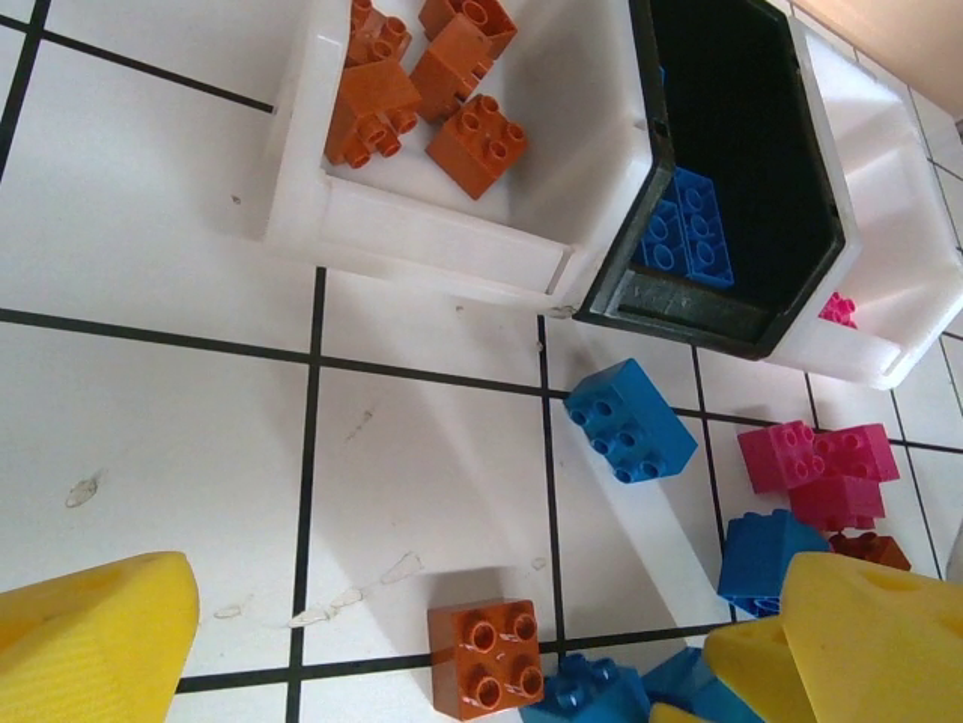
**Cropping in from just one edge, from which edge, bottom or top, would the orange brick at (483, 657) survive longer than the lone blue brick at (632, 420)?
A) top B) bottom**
A) top

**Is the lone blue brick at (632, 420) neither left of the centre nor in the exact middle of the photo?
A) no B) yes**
B) yes

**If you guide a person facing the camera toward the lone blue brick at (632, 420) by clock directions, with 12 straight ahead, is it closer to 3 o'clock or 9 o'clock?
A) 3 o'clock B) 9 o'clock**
B) 9 o'clock

